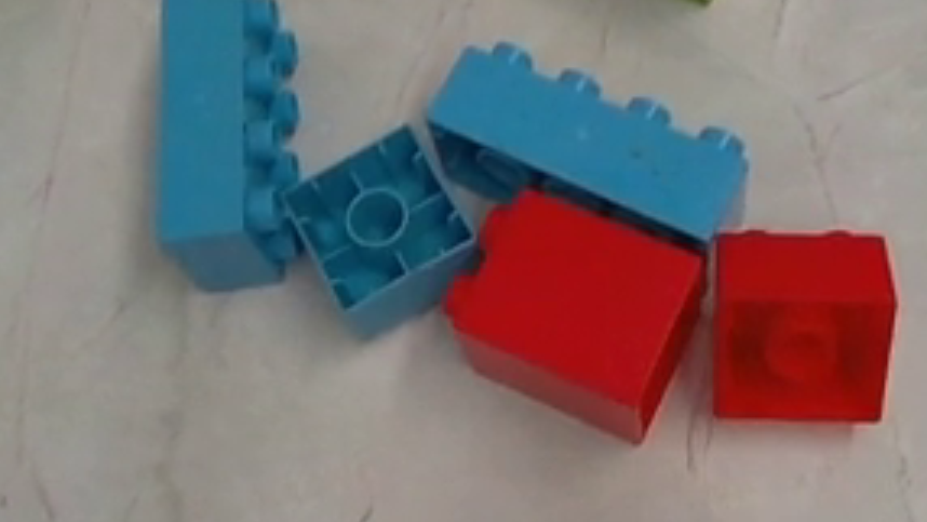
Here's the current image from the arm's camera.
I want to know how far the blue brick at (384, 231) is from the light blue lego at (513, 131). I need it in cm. Around 3.8 cm, point to point.
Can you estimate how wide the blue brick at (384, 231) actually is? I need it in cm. Maybe 3.2 cm.
